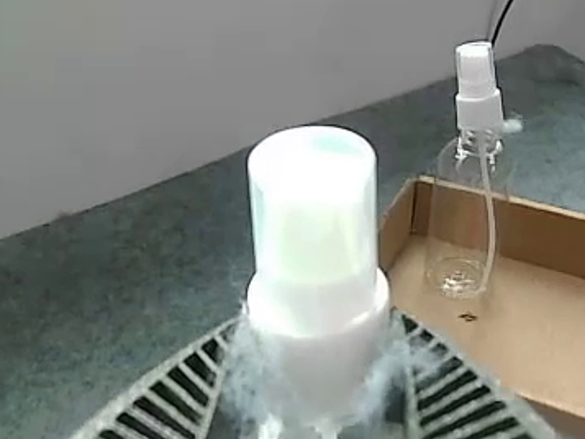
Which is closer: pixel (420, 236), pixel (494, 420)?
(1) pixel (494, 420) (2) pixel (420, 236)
1
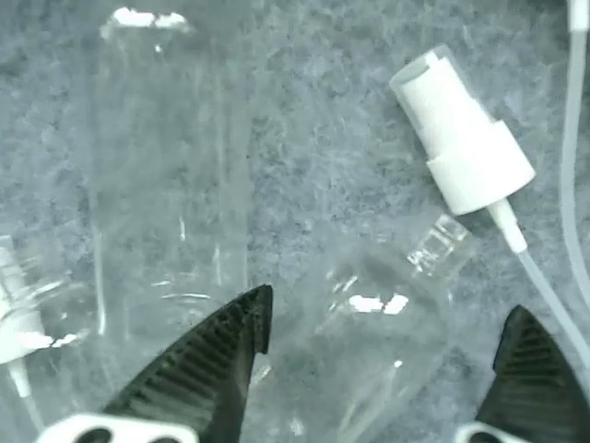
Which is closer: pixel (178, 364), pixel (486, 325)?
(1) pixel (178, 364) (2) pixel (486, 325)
1
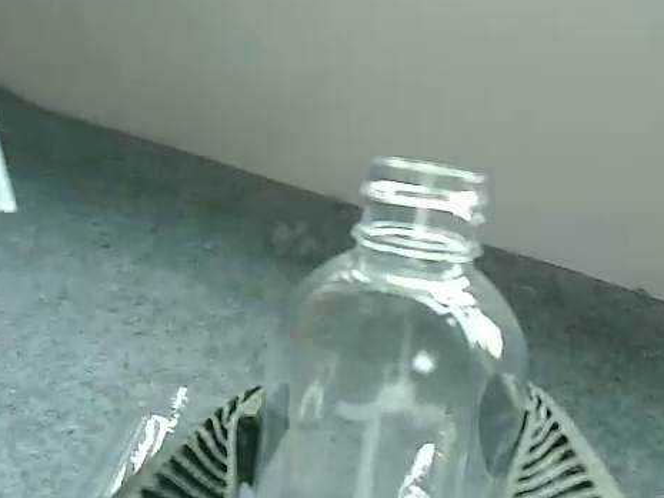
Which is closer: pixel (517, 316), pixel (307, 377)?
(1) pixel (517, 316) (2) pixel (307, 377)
2
